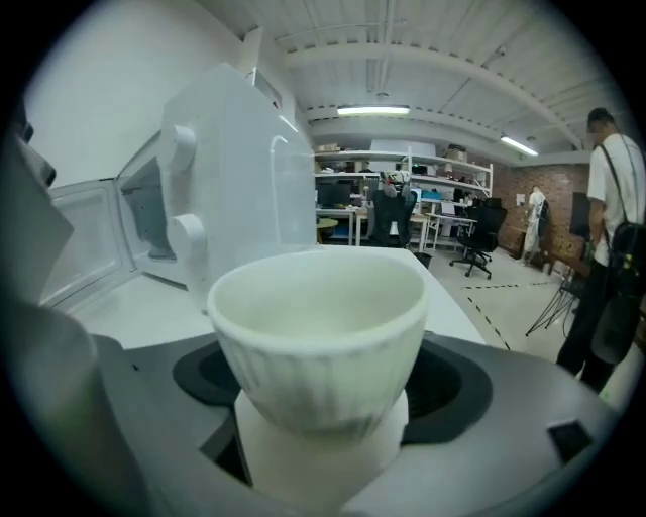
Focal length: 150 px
What's the camera depth reading for the point at (383, 238)? No need to be exact. Don't use digits.
six feet
Can you estimate how far the point at (383, 238) is from the point at (385, 130)? No need to be exact. Don't use digits.
ten feet
Taking depth into account, what's the distance between the point at (401, 215) and the point at (450, 160)? No need to be exact. Don't use digits.
eight feet
How much distance separates the camera from the point at (401, 215)? No need to be exact. Don't use digits.
six feet
How far is the point at (385, 130) from where the picture was taken? No need to be exact. Don't use digits.
ten feet
Compared with the point at (450, 160), is the point at (381, 232) farther from the camera?
no
Is the point at (314, 116) in excess of 20 feet from the lens?
no
What is the distance between the camera and the point at (427, 138)? No need to be exact. Don't use digits.
nine feet
